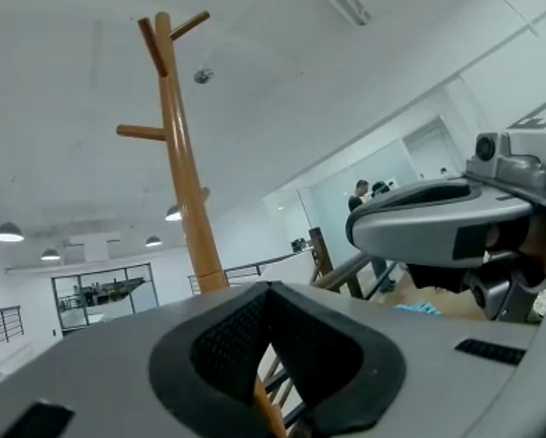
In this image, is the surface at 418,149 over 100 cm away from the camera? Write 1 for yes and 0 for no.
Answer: 1
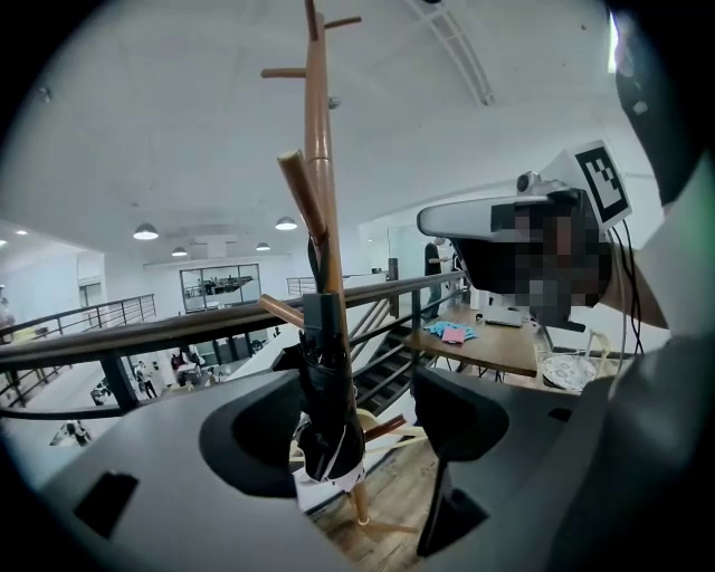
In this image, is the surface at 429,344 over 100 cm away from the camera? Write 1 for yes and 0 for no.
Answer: 0
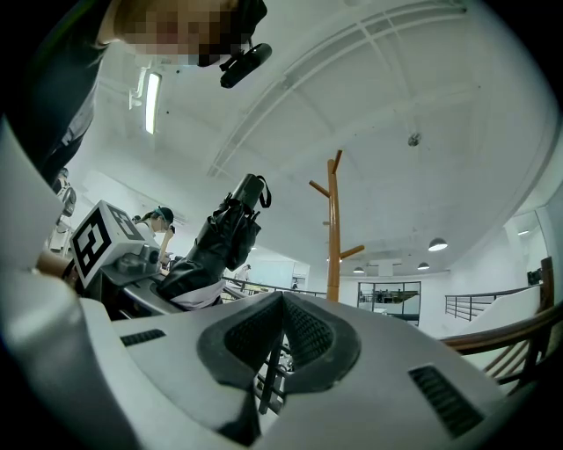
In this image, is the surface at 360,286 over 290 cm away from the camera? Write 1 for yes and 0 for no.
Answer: 1
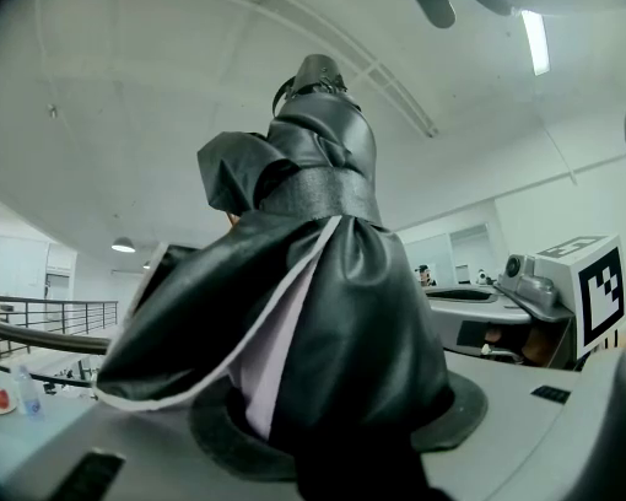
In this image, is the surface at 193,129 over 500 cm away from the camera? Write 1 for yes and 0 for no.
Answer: 0
